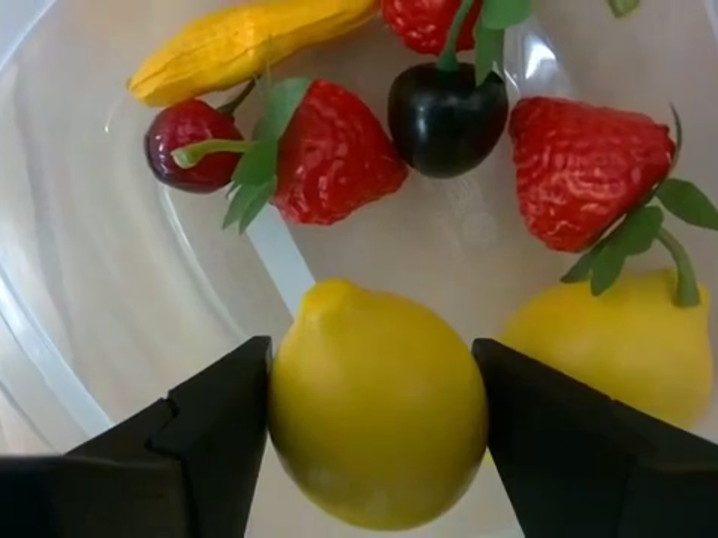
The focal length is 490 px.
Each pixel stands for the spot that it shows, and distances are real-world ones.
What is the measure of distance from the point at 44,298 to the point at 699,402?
0.776 feet

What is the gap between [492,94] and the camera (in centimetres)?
10.6

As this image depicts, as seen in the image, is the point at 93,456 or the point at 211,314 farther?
the point at 211,314

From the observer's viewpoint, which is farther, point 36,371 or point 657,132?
point 36,371

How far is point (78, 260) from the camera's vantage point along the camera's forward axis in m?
0.194

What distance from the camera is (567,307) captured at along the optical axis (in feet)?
0.382

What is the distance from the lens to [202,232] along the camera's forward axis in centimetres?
17.8

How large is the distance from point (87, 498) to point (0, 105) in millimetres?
196

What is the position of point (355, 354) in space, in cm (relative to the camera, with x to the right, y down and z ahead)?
(-0.1, 1.5, 8.5)

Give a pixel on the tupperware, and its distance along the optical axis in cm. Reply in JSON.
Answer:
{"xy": [24, 299], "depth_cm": 20.7}

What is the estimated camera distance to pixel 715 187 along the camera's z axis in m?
0.153

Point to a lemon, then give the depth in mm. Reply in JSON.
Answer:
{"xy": [379, 407], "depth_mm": 82}

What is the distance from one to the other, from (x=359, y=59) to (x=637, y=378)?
0.103 metres

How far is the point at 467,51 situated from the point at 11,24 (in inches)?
6.36

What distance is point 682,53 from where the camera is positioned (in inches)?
5.56

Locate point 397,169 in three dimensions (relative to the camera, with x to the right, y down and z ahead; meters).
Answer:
(0.009, -0.025, 0.121)

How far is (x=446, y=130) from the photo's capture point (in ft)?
0.350

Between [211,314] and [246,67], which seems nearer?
[246,67]

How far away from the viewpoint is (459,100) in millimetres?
104
